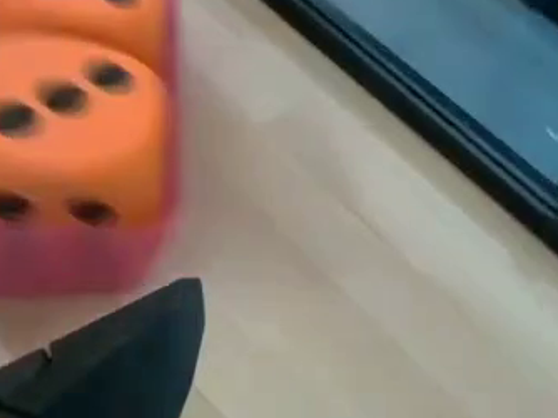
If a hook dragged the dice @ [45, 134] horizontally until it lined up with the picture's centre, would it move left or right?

right

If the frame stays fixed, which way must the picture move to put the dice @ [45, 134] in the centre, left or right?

right

